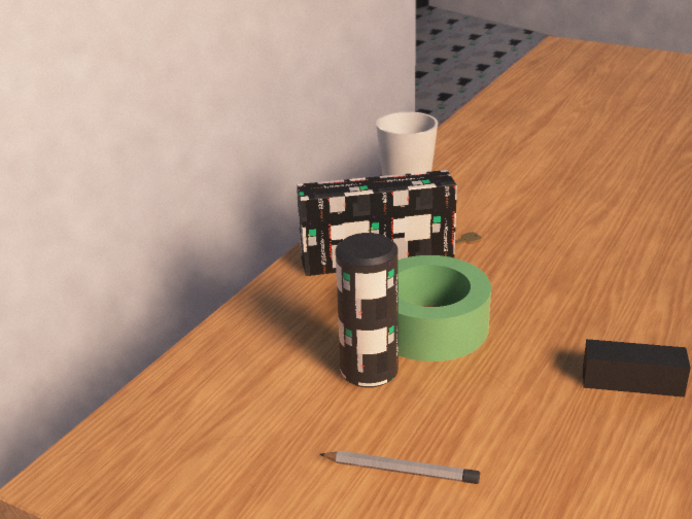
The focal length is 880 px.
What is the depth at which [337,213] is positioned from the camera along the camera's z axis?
0.93 metres

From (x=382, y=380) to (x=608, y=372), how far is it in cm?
19.9

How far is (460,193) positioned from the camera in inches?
44.30

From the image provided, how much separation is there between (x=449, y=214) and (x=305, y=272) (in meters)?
0.17

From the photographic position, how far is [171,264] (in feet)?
4.29

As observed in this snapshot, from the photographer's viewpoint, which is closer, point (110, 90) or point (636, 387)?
point (636, 387)

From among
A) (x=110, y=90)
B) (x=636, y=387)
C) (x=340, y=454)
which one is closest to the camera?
(x=340, y=454)

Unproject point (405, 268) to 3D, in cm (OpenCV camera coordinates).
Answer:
(5.9, 0.9, 87.6)

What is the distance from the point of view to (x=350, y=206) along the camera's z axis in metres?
0.93

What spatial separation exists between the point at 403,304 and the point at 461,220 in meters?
0.27

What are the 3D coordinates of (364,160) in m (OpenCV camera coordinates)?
(0.037, -0.201, 1.786)

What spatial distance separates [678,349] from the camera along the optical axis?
771 millimetres

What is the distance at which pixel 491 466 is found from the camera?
0.70 meters

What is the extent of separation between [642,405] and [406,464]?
0.22 m

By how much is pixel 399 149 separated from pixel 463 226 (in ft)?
0.39

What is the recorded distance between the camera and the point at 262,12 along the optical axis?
136.5 centimetres

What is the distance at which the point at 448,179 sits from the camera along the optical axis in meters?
0.94

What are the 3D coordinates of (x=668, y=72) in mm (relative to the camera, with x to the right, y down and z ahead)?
(558, -323, 1506)

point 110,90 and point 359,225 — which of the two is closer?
point 359,225

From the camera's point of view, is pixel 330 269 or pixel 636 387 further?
pixel 330 269

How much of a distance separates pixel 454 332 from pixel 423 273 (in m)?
0.10

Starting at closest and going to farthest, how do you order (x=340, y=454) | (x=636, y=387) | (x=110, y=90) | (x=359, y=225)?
(x=340, y=454), (x=636, y=387), (x=359, y=225), (x=110, y=90)

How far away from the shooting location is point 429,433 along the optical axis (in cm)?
73.7
